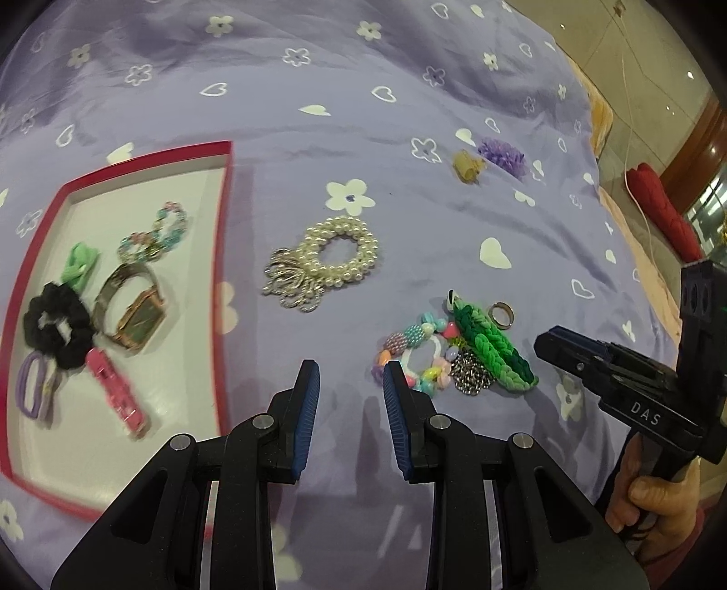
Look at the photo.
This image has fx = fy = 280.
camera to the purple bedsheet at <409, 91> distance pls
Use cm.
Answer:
36.1 cm
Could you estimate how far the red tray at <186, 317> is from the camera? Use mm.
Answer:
155 mm
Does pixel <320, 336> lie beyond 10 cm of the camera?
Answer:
yes
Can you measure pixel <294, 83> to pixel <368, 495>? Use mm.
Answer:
440 mm
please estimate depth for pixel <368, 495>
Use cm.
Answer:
11.9 cm
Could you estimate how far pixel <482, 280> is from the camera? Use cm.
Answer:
22.3 cm
